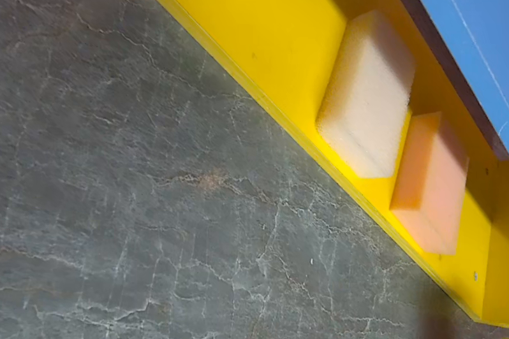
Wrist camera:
In a 1x2 grid whose cells are indexed by decreasing x, which cell contains the peach foam block sponge at 429,190, column 0 or column 1?
Column 0.

Measured horizontally, which side edge of the photo is a shorter distance from the cream rectangular foam sponge at 361,118: right or left?
Right.

Trimming the image from the bottom edge upward, which of the cream rectangular foam sponge at 361,118 or the peach foam block sponge at 429,190 stays visible longer?
The cream rectangular foam sponge.

